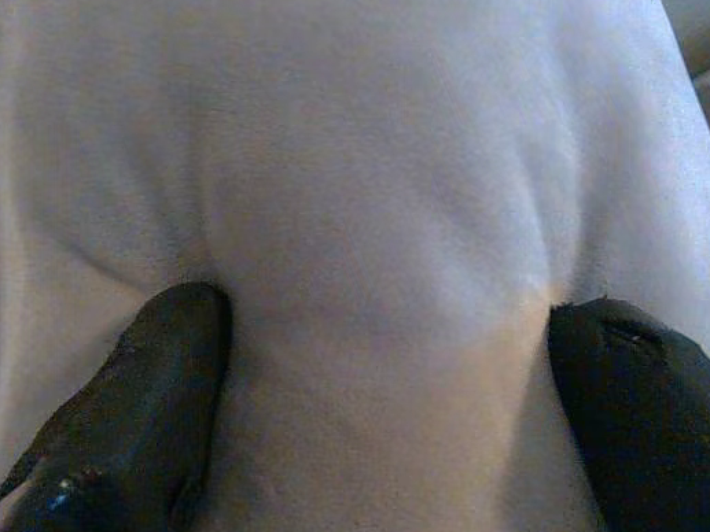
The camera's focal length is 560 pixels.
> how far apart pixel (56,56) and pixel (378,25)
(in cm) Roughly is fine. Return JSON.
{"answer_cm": 5}
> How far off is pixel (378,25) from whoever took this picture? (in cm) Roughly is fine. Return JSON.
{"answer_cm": 9}
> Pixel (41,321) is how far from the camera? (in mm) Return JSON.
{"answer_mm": 95}
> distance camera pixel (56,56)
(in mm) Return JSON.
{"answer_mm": 94}
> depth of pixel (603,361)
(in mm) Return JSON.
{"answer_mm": 81}
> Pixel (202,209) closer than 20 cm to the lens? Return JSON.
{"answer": true}
